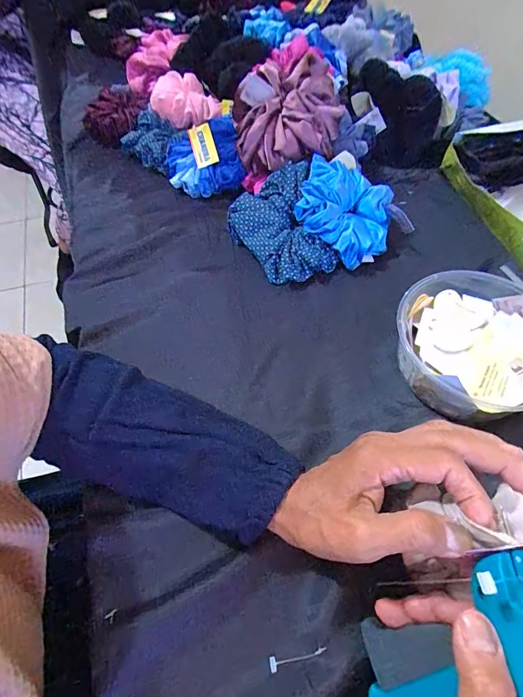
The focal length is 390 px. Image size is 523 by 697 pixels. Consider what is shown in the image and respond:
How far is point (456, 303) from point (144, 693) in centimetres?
38.5

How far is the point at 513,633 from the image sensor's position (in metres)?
0.176

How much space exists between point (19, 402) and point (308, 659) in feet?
0.836

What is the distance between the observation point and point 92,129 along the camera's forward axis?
2.028 ft

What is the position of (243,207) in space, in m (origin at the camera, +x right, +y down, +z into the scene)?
(-0.021, -0.164, 0.448)

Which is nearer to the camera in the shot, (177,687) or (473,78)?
(177,687)

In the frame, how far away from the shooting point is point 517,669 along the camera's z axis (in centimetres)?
17.1

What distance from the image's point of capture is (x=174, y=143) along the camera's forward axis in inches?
21.46

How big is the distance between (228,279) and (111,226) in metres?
0.179

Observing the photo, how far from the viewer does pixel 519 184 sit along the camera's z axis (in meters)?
0.492

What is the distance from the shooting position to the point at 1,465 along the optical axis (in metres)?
0.284

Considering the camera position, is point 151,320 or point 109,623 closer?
point 109,623

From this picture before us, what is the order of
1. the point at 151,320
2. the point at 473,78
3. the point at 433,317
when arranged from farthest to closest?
the point at 473,78 → the point at 151,320 → the point at 433,317

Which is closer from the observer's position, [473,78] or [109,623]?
[109,623]

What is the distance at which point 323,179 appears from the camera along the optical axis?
0.434m

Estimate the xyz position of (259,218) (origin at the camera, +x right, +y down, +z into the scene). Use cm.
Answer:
(-0.3, -15.0, 44.3)

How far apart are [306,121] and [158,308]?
28.4 centimetres

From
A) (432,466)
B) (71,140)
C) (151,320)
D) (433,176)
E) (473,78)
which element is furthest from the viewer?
(71,140)

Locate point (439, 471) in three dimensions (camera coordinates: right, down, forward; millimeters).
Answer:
(100, 69, 217)

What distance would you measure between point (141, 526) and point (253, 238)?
314 millimetres

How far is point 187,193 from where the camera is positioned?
52.7 centimetres

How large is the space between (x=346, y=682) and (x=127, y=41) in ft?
3.258

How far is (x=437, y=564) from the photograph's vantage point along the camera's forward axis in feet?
0.796
